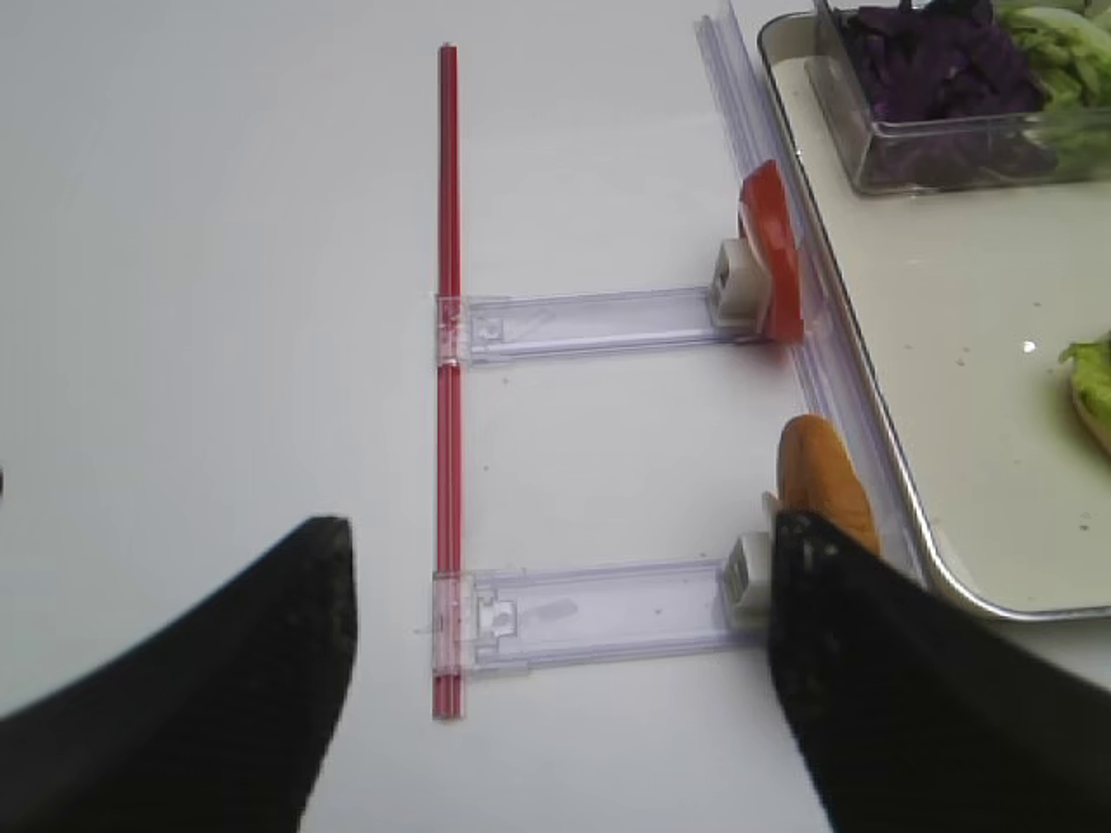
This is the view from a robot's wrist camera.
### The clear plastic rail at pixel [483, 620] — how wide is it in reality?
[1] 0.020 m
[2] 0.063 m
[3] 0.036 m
[3] 0.036 m

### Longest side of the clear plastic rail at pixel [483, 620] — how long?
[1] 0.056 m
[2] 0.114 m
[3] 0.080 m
[2] 0.114 m

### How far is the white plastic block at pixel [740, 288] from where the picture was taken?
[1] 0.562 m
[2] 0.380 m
[2] 0.380 m

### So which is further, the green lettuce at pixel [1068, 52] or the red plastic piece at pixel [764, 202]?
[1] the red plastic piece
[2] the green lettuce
[2] the green lettuce

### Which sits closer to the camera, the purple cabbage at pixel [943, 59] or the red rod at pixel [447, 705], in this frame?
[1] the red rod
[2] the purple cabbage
[1] the red rod

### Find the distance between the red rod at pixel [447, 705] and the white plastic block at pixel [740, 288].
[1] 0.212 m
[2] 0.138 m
[1] 0.212 m

